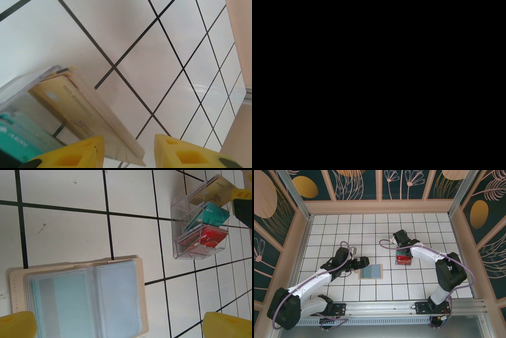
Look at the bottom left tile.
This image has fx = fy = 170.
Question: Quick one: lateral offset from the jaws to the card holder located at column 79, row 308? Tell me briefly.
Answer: 4.1cm left, approximately.

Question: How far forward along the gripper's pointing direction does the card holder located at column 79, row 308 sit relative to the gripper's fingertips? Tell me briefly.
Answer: Approximately 6.6cm.

